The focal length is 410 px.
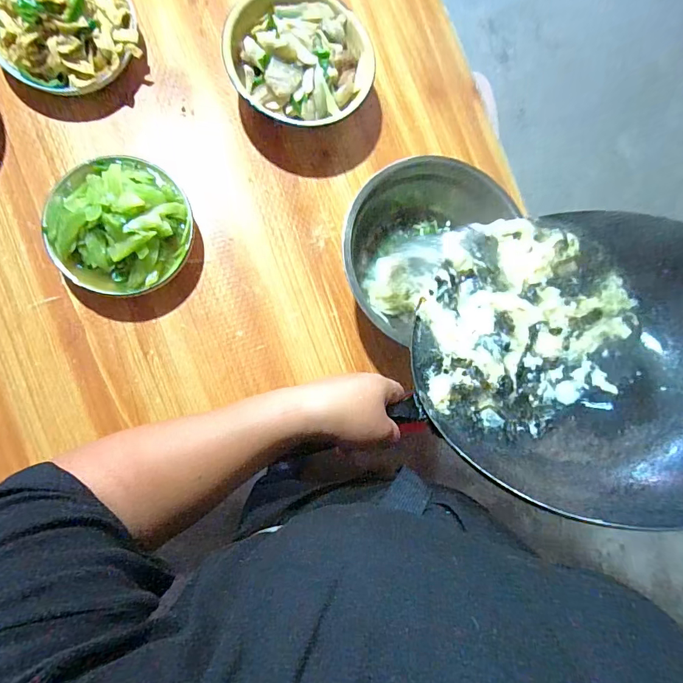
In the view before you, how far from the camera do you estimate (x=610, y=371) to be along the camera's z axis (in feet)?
1.56

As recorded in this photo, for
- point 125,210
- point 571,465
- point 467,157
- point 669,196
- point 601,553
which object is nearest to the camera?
point 571,465

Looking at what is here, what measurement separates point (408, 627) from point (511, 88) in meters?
1.80

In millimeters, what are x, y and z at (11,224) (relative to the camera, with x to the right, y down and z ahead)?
(-424, -148, 524)

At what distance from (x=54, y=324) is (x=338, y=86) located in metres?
0.49

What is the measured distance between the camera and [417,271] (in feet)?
1.63

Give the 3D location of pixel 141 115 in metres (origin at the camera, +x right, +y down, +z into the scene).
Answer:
(-0.274, -0.304, 0.581)

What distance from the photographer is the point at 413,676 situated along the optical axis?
0.29 m

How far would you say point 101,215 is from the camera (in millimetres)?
473

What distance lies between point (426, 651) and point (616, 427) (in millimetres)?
305

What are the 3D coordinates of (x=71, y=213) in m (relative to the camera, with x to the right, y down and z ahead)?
(-0.312, -0.145, 0.476)

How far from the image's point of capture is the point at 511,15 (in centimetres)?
157.6

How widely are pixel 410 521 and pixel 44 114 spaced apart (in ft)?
2.21

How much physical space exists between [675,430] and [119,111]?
0.77 meters

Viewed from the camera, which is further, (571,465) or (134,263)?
(134,263)

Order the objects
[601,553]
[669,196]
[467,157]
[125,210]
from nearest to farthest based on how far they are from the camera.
[125,210], [467,157], [601,553], [669,196]

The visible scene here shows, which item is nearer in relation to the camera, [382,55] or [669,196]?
[382,55]

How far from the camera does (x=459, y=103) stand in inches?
26.92

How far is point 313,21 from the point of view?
0.61 metres

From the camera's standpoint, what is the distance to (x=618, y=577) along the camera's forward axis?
1.33m

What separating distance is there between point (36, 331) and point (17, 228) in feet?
0.45

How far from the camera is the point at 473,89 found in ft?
2.26
